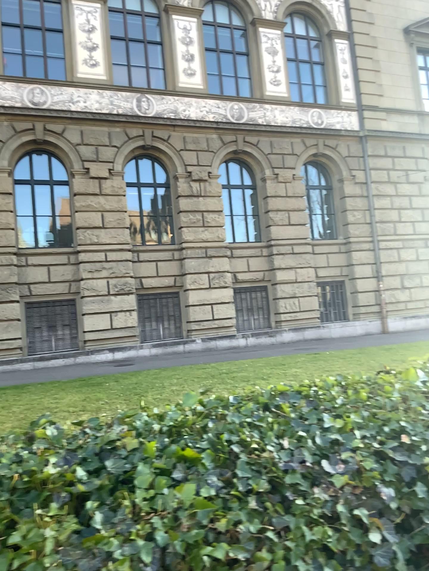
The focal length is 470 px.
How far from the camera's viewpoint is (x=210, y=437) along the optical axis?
1.47m

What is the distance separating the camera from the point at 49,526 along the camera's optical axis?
3.66 feet

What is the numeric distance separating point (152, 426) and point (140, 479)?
32 cm

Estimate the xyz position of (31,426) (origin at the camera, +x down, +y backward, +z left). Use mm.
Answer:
(504, -1622, 624)

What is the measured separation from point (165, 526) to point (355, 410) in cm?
83

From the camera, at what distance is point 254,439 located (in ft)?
4.77

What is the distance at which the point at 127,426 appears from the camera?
5.40 feet

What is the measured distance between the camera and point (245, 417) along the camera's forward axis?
159cm

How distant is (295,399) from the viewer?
176 centimetres

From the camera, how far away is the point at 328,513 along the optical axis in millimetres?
1245

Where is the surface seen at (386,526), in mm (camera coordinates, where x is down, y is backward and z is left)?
(659, -1261, -461)

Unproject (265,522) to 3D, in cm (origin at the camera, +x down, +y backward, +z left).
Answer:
(61, -119, -13)

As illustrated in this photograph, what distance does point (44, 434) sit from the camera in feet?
4.94

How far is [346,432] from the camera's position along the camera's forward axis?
4.99 ft

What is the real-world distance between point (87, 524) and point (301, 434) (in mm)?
689
